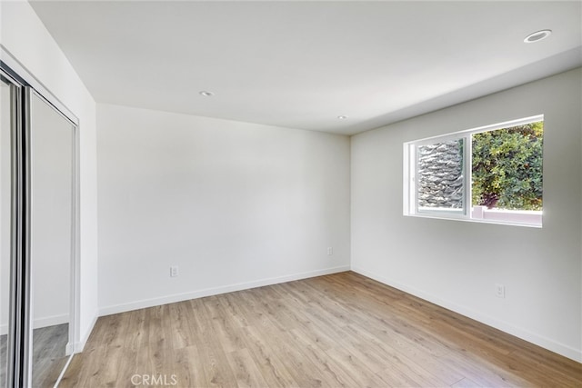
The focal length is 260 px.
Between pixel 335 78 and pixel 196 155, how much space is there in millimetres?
1955

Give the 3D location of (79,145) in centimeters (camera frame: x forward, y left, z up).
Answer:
(222, 178, 41)

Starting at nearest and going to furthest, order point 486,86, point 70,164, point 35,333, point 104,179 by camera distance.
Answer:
1. point 35,333
2. point 70,164
3. point 486,86
4. point 104,179

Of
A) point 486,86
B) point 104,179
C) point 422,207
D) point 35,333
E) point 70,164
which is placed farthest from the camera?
point 422,207

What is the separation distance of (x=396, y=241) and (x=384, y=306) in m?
0.98

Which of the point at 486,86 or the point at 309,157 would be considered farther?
the point at 309,157

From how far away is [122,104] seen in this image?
9.46 ft

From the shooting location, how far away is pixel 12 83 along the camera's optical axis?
130 centimetres

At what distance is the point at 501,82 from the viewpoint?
232cm

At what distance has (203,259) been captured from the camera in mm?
3383

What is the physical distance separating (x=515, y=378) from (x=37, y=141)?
3.53 m

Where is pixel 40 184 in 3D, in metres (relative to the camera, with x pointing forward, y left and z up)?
(1.59, 1.52, 0.06)

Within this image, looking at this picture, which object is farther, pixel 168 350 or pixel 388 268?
pixel 388 268

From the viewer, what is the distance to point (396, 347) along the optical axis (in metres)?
2.27

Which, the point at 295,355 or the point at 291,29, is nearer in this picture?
the point at 291,29

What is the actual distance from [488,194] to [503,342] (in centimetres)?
139

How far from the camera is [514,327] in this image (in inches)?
96.6

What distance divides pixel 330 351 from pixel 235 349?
814 mm

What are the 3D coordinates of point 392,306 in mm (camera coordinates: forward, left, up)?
(3092, -1190, -1323)

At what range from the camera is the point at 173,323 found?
8.83ft

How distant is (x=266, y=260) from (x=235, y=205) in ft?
3.05

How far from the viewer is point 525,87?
237 cm

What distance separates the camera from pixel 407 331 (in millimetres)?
2537
